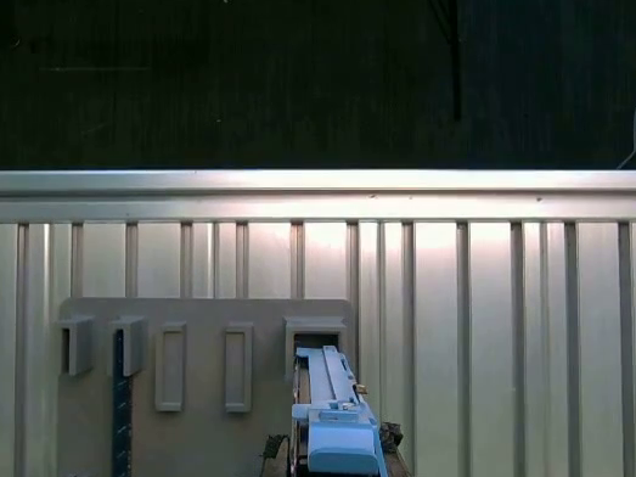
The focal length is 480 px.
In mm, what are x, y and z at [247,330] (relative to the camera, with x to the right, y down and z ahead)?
(-48, 62, 323)

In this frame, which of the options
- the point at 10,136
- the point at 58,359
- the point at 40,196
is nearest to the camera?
the point at 58,359

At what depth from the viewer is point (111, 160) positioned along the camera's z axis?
3.777 feet

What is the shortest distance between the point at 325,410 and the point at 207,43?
119.1cm

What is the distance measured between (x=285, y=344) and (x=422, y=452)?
0.126m

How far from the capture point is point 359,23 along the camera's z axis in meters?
1.193

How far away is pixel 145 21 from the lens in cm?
117.8

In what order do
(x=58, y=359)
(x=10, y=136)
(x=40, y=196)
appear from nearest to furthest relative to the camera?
(x=58, y=359)
(x=40, y=196)
(x=10, y=136)

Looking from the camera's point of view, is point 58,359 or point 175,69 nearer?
point 58,359

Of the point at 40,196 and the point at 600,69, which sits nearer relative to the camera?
the point at 40,196

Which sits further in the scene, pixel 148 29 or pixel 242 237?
pixel 148 29

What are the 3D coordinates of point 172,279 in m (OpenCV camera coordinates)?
(-0.103, 0.029, 0.337)

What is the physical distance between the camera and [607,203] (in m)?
0.357

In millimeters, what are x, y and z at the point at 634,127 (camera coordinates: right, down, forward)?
(777, -273, 1214)

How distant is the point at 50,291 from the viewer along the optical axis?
13.15 inches

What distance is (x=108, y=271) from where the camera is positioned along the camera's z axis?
0.336 metres

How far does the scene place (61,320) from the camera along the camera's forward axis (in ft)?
1.009

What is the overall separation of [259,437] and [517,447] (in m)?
0.185

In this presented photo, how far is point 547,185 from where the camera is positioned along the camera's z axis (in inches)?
13.94

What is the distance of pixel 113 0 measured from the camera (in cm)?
117.8

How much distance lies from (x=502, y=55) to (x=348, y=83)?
0.386 meters

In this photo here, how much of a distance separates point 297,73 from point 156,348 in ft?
3.234

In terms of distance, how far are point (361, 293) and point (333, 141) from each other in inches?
34.27
